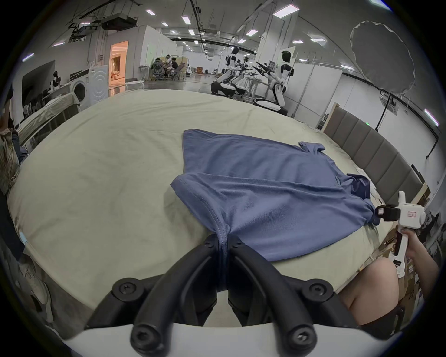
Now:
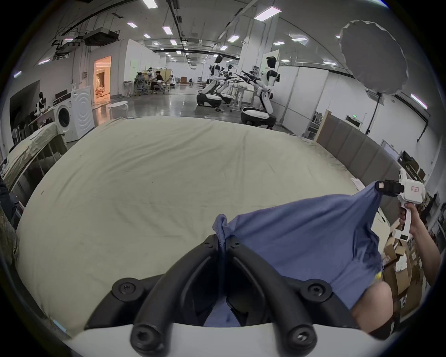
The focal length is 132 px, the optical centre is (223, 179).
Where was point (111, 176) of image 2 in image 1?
[125, 117]
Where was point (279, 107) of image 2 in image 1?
[292, 102]
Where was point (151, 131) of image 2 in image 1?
[166, 97]
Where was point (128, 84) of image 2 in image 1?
[144, 69]
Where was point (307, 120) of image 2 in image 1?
[318, 117]
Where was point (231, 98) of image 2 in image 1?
[245, 90]
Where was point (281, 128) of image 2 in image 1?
hidden
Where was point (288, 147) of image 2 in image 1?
[292, 126]
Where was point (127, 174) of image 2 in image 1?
[140, 117]
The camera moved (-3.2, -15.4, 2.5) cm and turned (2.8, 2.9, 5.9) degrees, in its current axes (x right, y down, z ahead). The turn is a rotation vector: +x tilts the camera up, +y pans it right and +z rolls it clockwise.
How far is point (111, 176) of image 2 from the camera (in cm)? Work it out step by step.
Same point in image 1: (125, 117)
Lens distortion: too large to triangulate
Depth ≈ 31.9 cm
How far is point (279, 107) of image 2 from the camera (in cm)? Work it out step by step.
Same point in image 1: (292, 102)
Lens distortion: too large to triangulate
Depth ≈ 326.0 cm
